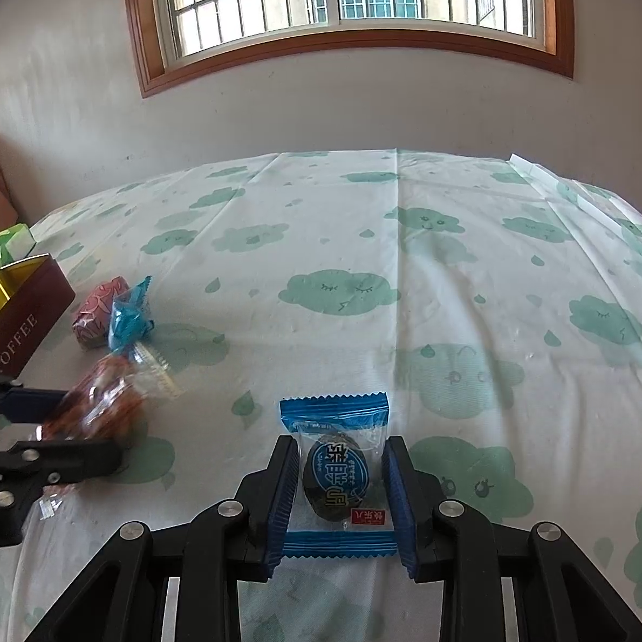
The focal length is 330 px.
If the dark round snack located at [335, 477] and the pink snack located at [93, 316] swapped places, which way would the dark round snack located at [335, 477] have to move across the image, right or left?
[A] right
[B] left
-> [B] left
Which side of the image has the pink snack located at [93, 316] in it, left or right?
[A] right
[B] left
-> [B] left
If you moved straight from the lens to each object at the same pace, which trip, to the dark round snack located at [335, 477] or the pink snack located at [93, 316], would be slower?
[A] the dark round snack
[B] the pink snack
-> [B] the pink snack
